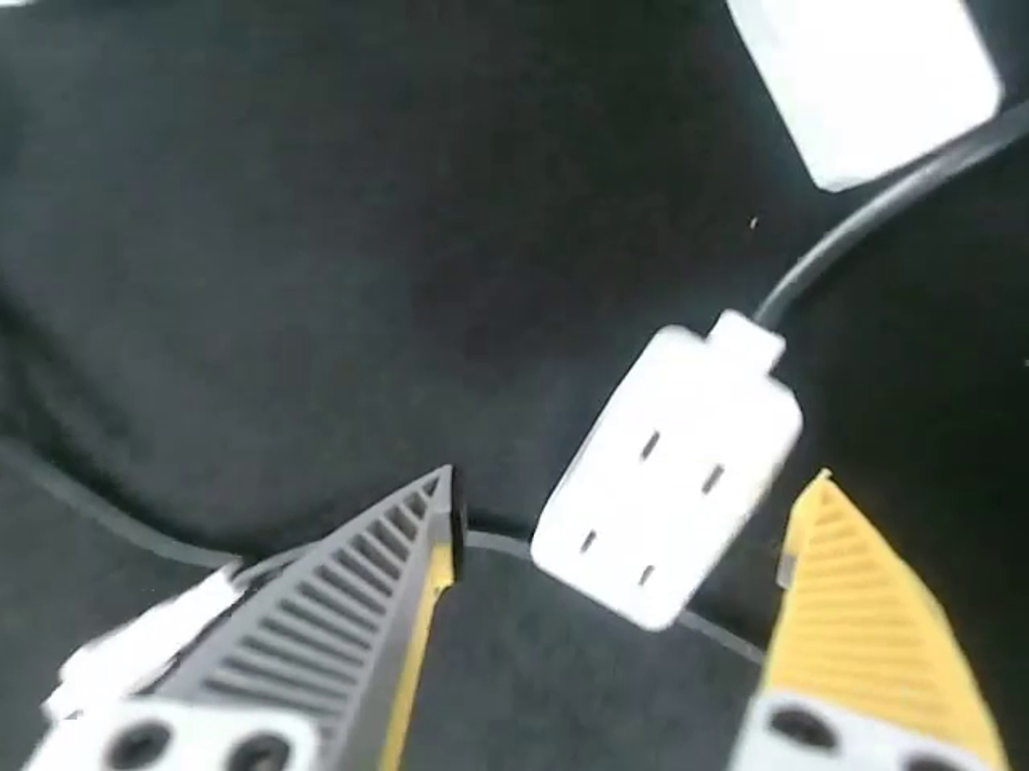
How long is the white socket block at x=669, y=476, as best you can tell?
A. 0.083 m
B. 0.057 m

B

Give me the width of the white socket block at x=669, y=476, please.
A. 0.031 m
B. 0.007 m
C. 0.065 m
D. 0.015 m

A

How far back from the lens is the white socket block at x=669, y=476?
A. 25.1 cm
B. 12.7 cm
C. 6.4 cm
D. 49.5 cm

B

